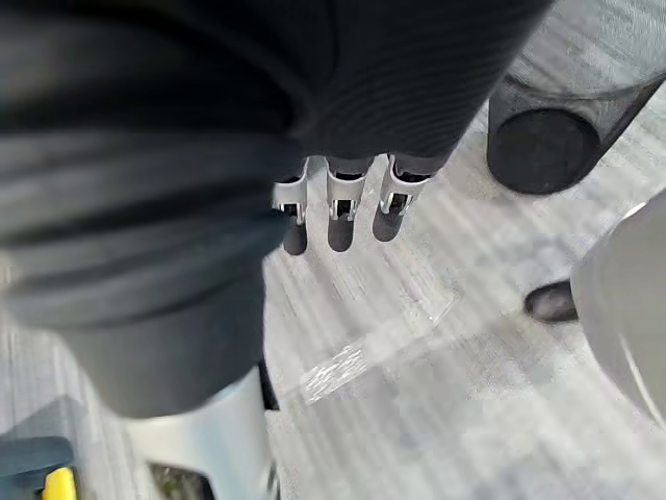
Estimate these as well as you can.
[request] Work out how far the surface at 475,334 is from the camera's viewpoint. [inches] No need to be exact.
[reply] Approx. 21 inches.
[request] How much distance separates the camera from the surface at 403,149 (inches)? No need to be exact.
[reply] Approx. 3 inches.
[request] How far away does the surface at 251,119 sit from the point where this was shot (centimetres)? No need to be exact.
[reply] Approx. 5 centimetres.
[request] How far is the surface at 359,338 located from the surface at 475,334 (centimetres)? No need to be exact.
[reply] Approx. 20 centimetres.
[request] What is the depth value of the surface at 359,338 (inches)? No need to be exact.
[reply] Approx. 23 inches.
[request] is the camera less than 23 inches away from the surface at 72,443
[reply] Nope.
